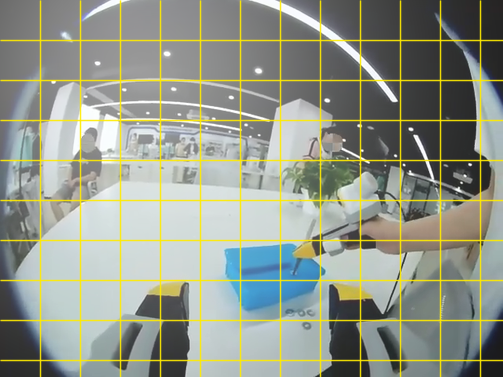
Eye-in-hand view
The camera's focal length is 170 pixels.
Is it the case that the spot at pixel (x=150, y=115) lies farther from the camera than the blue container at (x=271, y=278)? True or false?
True.

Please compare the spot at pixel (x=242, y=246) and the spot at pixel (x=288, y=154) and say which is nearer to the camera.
spot at pixel (x=242, y=246)

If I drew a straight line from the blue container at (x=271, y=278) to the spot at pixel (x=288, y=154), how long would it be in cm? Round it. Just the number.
291

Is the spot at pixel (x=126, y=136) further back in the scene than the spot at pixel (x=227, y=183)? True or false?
True.

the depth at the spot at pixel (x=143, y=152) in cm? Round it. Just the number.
388

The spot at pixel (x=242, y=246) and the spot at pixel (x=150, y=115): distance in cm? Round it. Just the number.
612

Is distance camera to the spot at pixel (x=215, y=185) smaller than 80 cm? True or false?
False.

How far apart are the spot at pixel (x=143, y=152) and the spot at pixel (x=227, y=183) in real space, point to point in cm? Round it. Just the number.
399

